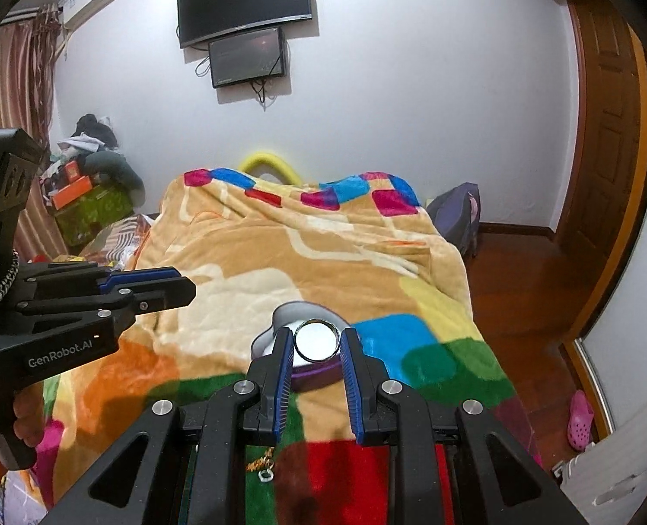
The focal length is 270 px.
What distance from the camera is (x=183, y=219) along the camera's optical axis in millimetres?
622

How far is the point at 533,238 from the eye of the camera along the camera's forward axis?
152.7cm

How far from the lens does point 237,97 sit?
120.0 cm

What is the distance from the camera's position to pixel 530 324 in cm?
93.3

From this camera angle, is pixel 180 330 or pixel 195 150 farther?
pixel 195 150

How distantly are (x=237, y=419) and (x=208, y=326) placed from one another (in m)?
0.265

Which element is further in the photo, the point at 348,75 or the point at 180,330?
the point at 348,75

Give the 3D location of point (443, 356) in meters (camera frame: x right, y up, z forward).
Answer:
(0.126, -0.096, 0.246)

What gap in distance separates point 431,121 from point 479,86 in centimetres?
39.8

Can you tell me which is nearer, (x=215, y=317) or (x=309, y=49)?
(x=215, y=317)

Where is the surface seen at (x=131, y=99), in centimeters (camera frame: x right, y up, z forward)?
(-120.9, 106.4, 113.4)

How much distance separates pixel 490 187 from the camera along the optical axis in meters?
1.411

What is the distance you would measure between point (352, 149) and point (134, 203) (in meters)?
1.566

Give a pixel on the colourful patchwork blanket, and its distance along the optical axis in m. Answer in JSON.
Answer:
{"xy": [278, 253], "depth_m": 0.396}

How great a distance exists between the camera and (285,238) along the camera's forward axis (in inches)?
16.80

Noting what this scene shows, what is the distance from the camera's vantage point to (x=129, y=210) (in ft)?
4.973

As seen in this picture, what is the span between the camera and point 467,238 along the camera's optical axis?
1254mm

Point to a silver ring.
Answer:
(316, 340)

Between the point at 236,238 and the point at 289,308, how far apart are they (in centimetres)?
19.7
